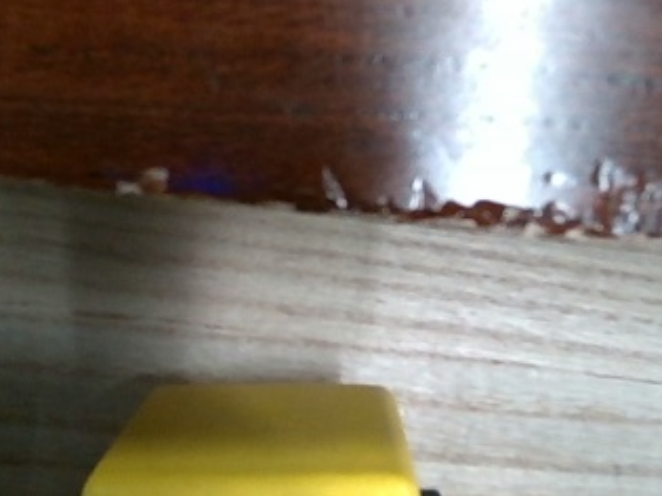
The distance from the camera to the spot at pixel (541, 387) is 20.0 cm.
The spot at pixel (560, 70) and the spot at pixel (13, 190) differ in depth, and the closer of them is the spot at pixel (560, 70).
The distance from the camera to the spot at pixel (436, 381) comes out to 19.7 cm.
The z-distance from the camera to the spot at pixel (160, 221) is 18.6 cm.
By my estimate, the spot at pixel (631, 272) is 19.8 cm from the camera.
